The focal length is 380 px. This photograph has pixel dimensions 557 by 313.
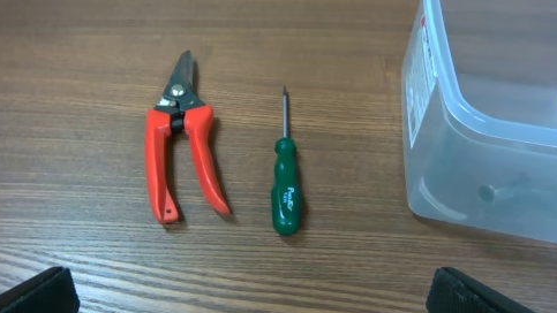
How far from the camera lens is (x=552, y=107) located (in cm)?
31.9

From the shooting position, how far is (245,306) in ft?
0.681

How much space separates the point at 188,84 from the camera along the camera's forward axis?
1.001 feet

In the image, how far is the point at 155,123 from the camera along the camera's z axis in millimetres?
270

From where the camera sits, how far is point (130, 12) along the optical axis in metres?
0.396

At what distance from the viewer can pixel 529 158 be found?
6.79 inches

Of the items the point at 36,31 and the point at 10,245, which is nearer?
the point at 10,245

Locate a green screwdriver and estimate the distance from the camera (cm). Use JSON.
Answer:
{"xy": [287, 180], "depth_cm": 24.1}

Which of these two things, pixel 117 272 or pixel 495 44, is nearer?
pixel 117 272

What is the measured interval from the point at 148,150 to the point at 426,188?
0.594ft

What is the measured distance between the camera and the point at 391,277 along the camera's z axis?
0.729ft

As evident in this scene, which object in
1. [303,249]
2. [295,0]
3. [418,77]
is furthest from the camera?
[295,0]

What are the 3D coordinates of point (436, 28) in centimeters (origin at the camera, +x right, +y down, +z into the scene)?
(8.6, -7.1, 20.9)

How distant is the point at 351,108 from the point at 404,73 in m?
0.057

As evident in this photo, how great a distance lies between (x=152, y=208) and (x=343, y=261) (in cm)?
12.1

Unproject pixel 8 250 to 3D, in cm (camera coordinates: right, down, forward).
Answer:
(-16.6, 5.8, 22.0)

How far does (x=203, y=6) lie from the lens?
40.7cm

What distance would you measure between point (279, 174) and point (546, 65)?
25.3cm
